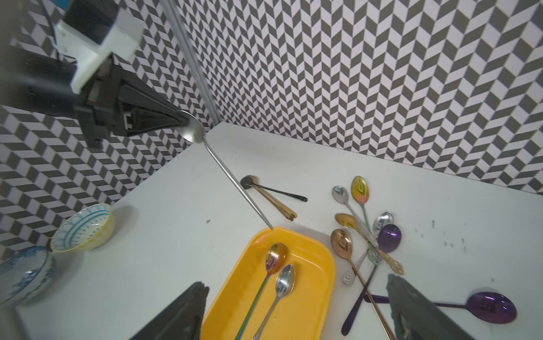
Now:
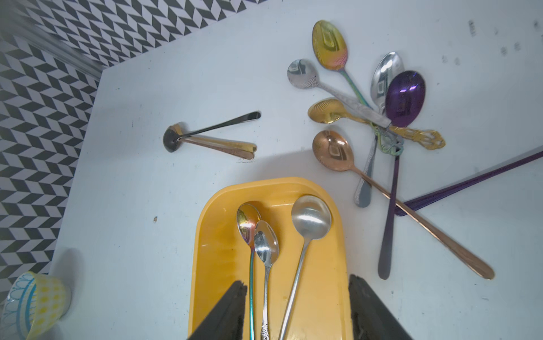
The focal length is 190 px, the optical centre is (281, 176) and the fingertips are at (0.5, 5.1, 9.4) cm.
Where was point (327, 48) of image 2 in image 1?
[358, 190]
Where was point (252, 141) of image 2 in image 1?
[295, 211]
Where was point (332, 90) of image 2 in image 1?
[352, 211]
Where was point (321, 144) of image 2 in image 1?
[337, 235]
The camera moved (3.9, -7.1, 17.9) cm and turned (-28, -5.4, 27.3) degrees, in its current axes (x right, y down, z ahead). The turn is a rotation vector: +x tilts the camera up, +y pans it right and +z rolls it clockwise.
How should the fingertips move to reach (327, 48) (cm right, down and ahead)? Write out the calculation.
Match in image 1: (358, 190)
Lens distortion: small, but non-square pixels can throw off triangulation
Depth by eye ~ 25.3 cm
Right of the camera ~ 6.0 cm
Down from the camera ~ -15.9 cm
Offset = (right, down, depth) - fingertips = (6.0, -15.9, 25.3) - (0.5, 5.1, 9.4) = (5.5, -21.0, 15.9) cm
Between the fingers? no
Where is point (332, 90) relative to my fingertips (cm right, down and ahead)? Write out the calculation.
Match in image 1: (352, 211)
Lens distortion: small, but non-square pixels can throw off triangulation
Depth by eye ~ 24.7 cm
Right of the camera ~ 6.5 cm
Down from the camera ~ -10.4 cm
Offset = (right, down, depth) - fingertips = (6.5, -10.4, 24.7) - (0.5, 5.1, 9.4) = (6.0, -15.5, 15.3) cm
Between the fingers? no
